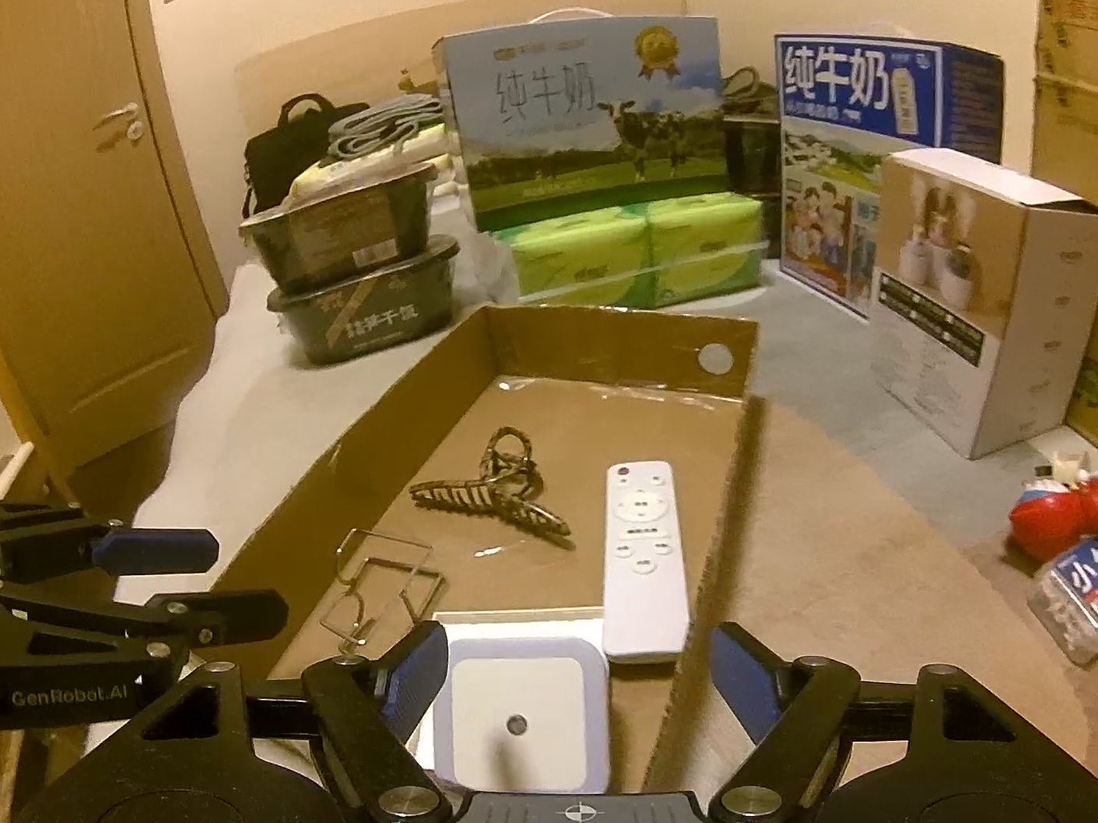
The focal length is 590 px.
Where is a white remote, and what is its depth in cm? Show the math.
Location: (643, 553)
Edge pixels: (604, 561), (684, 563)
Size in pixels = sqrt((684 - 604)^2 + (563 - 561)^2) = 80 px
Actual size: about 3.9 cm
Distance from the camera = focal length * actual size / size in pixels = 590 * 3.9 / 80 = 28.8 cm
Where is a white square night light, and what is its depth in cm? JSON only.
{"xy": [526, 721], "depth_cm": 19.3}
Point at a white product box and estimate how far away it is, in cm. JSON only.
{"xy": [987, 295], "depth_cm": 27.4}
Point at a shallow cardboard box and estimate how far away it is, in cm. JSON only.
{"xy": [620, 334], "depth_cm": 40.9}
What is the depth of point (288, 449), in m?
0.438
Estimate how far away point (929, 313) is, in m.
0.331
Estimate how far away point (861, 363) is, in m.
0.435
